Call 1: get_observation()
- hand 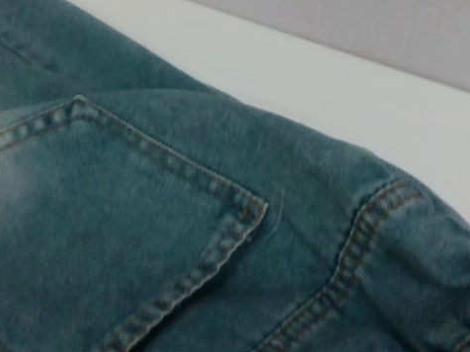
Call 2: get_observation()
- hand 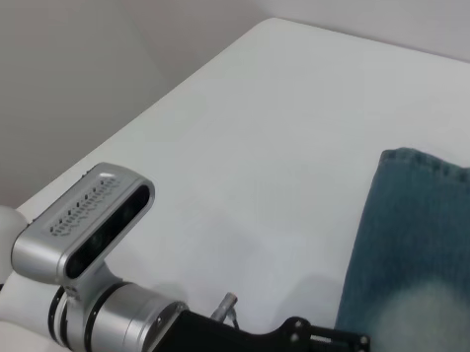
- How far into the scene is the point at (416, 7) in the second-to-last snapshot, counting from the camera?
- 31.9 centimetres
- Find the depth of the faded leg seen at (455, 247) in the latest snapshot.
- 48.5 centimetres
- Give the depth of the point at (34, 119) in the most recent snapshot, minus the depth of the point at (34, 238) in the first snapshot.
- 120.9 centimetres
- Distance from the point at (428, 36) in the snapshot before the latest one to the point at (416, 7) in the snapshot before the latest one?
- 2.0 centimetres
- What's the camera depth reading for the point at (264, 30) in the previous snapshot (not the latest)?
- 37.7 centimetres
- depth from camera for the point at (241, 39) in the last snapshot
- 96.6 centimetres
